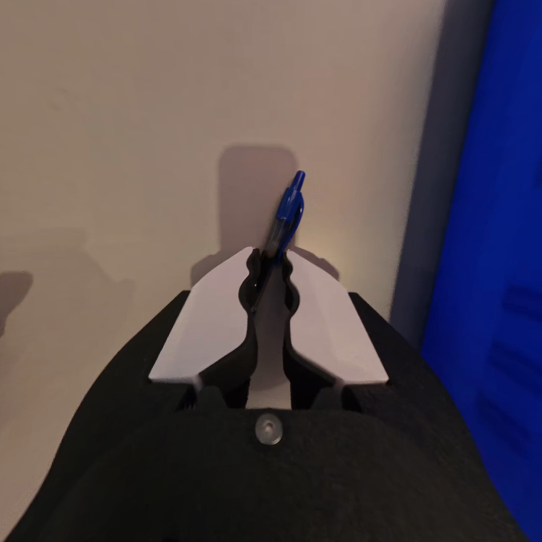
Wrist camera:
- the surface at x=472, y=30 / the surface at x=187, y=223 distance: 0.188 m
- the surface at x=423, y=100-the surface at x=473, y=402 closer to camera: the surface at x=473, y=402
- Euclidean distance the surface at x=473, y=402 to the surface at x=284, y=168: 0.148 m
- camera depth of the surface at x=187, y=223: 0.146 m
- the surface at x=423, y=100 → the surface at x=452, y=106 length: 0.017 m
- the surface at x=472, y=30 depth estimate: 0.120 m
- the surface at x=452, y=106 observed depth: 0.126 m
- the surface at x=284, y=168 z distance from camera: 0.137 m
